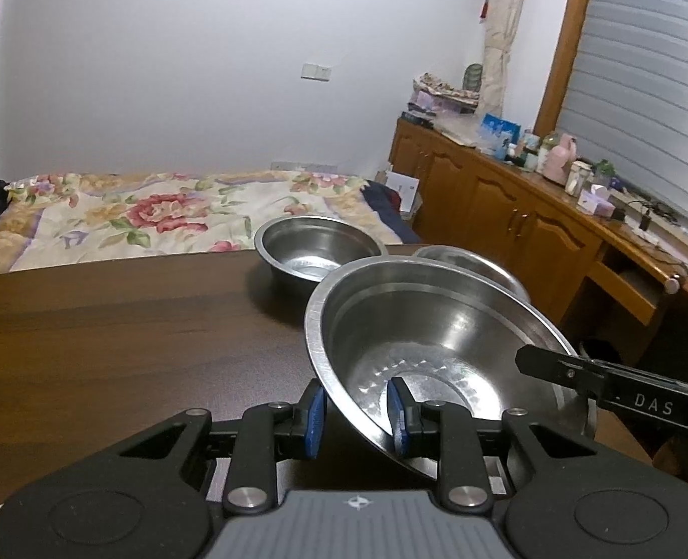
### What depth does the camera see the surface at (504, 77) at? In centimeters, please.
Maybe 182.2 cm.

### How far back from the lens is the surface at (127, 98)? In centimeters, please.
Depth: 157.3 cm.

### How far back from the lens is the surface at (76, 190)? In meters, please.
The camera is 1.025 m from the surface at (76, 190).

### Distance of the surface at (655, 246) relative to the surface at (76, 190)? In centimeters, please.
Approximately 217.0 cm.

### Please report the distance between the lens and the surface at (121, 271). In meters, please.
It's about 0.336 m away.

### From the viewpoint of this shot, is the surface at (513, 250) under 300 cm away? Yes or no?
yes

